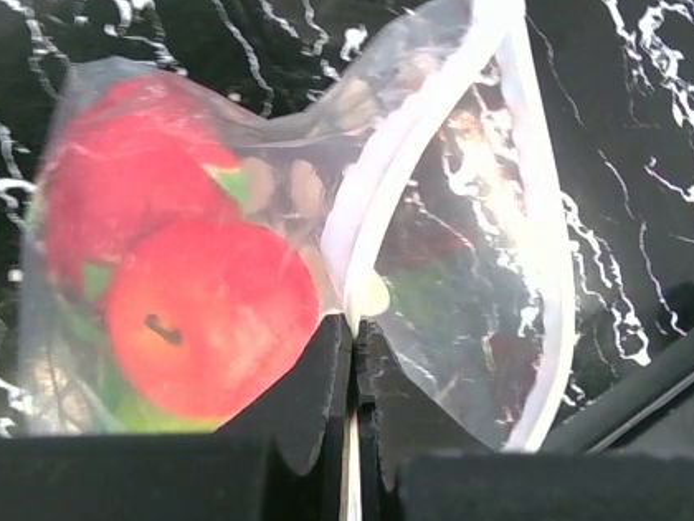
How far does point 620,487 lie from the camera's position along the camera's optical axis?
0.112ft

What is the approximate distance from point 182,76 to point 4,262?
14.0 centimetres

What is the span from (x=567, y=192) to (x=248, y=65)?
224 millimetres

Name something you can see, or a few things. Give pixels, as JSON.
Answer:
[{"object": "bag", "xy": [164, 282]}]

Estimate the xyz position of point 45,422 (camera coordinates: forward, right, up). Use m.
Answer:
(0.356, -0.165, -0.089)

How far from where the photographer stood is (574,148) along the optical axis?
43.0cm

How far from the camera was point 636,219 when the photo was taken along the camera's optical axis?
0.444 meters

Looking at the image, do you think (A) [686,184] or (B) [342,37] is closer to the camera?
(B) [342,37]

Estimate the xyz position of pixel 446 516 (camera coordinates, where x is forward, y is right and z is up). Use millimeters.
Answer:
(34, 5, -13)

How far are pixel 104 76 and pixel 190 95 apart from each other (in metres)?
0.047

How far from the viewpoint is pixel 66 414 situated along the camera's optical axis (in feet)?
1.173

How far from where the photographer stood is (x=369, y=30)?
1.293 ft

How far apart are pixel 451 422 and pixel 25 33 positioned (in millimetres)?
350

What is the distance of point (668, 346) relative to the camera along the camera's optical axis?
454 mm

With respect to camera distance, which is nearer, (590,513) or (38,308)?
(590,513)

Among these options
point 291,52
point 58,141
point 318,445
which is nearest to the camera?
point 318,445

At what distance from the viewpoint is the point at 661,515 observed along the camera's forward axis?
0.033m

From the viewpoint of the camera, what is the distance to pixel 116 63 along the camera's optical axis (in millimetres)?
360
